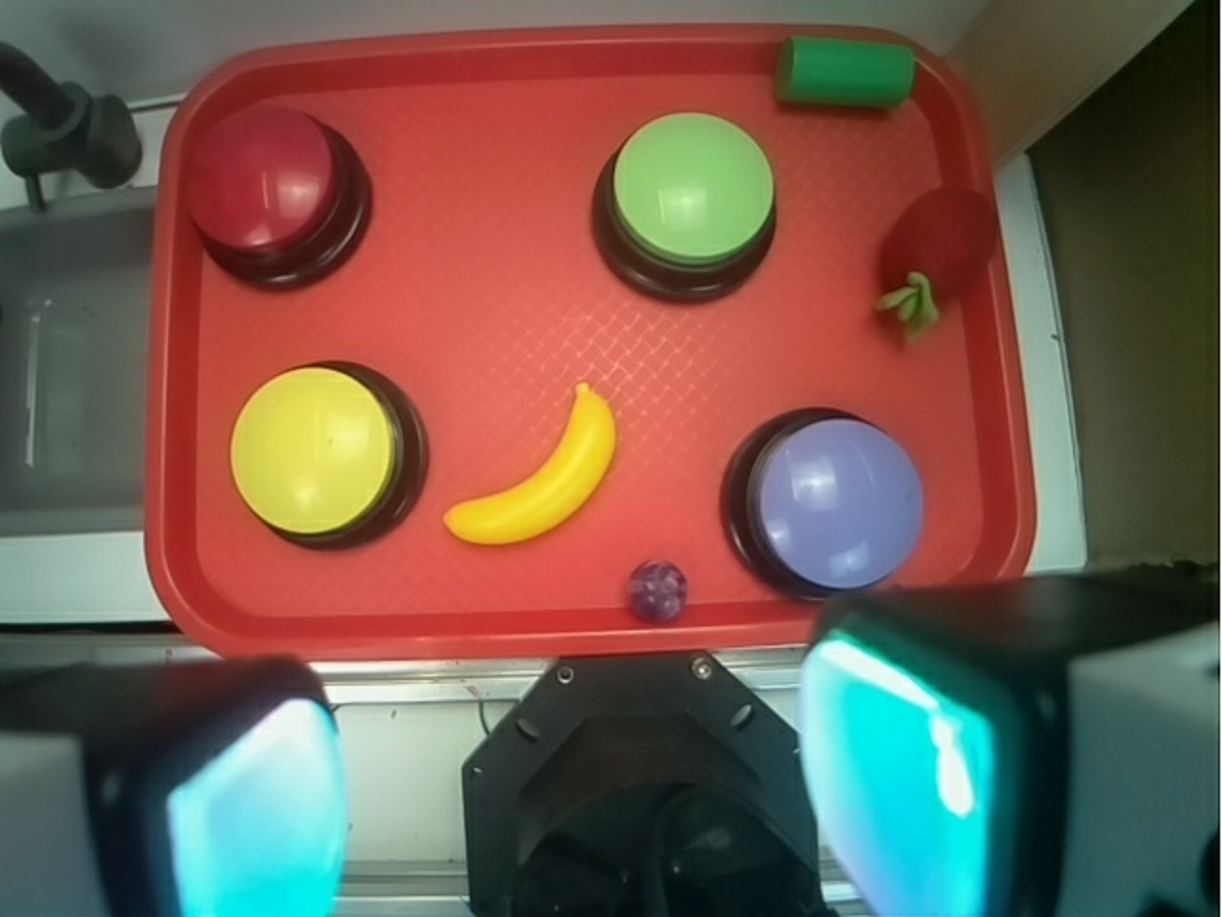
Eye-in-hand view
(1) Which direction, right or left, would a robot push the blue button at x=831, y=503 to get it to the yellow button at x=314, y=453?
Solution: Left.
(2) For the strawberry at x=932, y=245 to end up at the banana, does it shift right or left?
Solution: Left.
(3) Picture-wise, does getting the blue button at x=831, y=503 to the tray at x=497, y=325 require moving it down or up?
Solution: Up.
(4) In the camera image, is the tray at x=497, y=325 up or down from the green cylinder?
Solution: Down.
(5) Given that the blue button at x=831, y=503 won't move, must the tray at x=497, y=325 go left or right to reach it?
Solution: Right.
